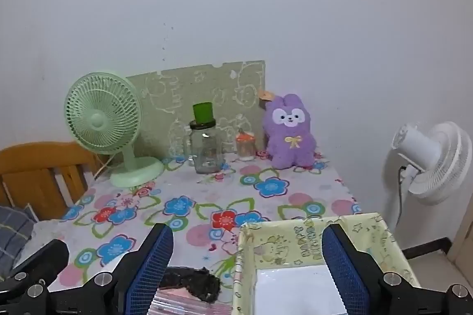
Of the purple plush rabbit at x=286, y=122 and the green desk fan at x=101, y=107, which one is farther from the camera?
purple plush rabbit

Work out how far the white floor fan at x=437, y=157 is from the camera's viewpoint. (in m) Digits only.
0.621

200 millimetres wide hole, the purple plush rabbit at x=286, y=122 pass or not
yep

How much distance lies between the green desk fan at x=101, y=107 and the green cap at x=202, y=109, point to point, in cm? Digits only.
25.3

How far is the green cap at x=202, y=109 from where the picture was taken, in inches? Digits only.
24.7

